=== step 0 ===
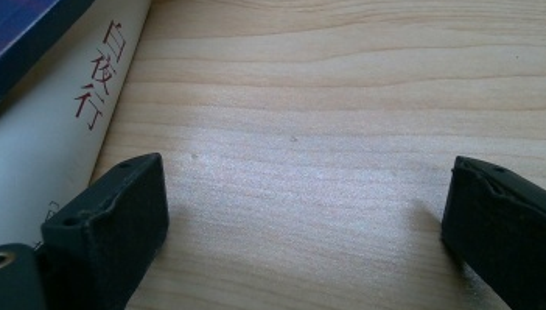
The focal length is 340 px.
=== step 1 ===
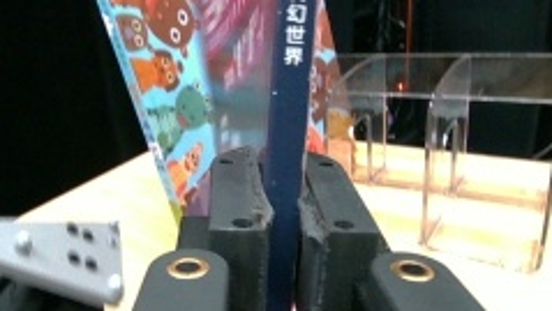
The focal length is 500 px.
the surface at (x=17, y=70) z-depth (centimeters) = 101
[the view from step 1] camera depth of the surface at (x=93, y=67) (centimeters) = 117
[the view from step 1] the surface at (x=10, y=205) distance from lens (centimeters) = 102
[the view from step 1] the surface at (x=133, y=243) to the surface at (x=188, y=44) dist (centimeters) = 20
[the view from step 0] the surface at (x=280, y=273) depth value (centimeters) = 9
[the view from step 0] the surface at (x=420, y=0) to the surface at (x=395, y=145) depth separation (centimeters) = 3
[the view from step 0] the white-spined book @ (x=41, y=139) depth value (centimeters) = 8
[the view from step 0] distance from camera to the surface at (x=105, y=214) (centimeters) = 6
